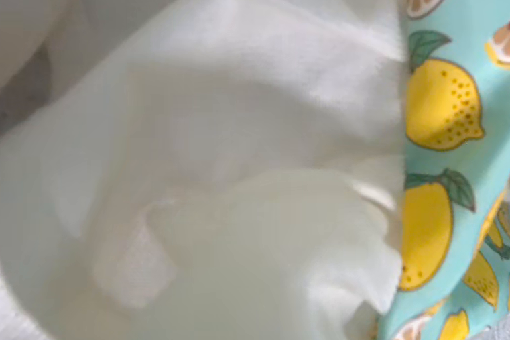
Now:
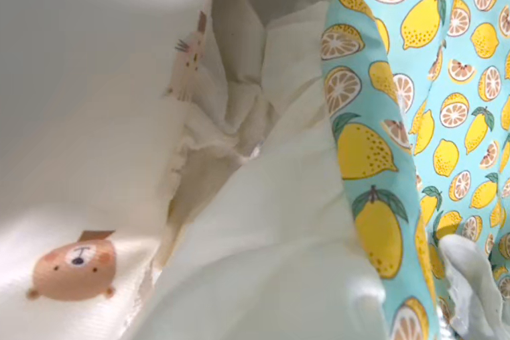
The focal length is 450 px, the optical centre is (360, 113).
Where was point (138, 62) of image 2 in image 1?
out of view
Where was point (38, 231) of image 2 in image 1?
out of view
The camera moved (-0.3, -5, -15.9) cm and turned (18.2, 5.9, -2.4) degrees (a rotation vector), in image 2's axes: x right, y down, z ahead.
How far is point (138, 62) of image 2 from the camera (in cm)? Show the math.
Match in image 1: out of view, so can't triangulate
Estimated depth ≈ 13.8 cm
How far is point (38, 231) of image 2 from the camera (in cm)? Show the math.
Match in image 1: out of view, so can't triangulate
Estimated depth ≈ 12.9 cm
